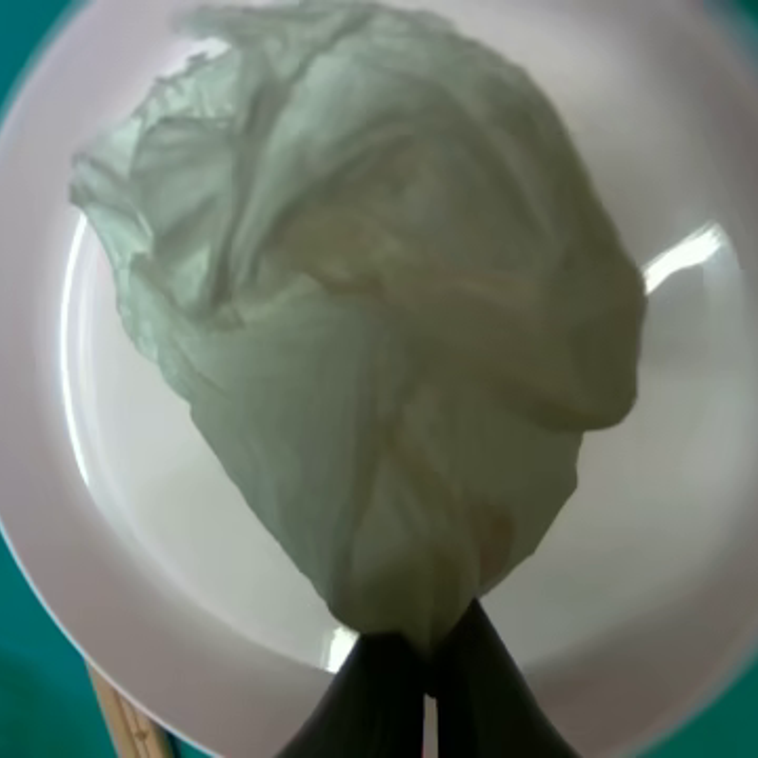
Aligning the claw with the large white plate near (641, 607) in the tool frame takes 0.042 m to the right and 0.026 m down.
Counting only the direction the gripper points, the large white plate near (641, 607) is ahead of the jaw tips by 0.032 m.
